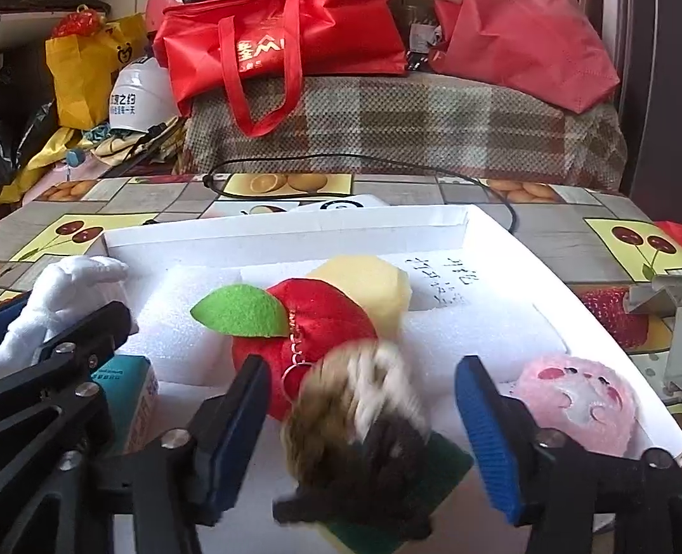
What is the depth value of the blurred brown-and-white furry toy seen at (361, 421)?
11.5cm
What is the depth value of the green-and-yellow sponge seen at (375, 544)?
10.5cm
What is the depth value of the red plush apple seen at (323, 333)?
15.9cm
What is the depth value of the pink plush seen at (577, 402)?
13.1cm
